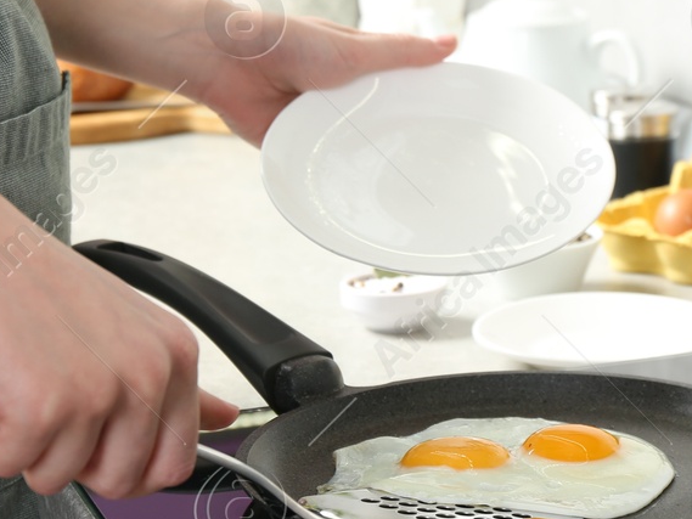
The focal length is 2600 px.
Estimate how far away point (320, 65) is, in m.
1.375
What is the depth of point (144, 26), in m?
1.370
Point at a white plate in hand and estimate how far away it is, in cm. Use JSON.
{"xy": [439, 170], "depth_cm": 138.0}
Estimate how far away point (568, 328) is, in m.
1.467
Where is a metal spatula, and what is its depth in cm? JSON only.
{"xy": [319, 508], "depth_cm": 110.5}
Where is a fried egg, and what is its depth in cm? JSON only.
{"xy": [511, 466], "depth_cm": 115.2}
